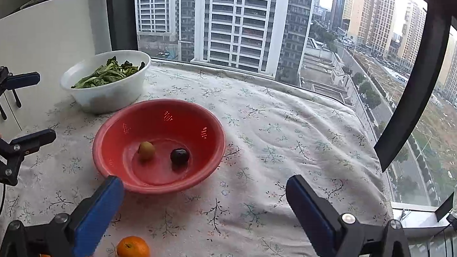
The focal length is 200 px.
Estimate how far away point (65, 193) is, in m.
0.238
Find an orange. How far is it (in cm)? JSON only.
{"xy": [133, 250], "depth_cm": 16.7}
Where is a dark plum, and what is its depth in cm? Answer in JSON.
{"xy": [179, 155], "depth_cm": 29.0}
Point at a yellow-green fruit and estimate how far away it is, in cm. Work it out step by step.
Position in the image: (146, 150)
Edge pixels: (146, 141), (146, 162)
Size in the image = 162 - 141 = 21 px
Actual size ~ 3.3 cm
Distance from the camera = focal length * actual size / size in the image = 200 * 3.3 / 21 = 31.4 cm
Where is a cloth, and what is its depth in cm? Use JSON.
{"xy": [267, 154], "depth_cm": 32.5}
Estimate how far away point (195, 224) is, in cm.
22.6
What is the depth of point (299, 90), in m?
0.510
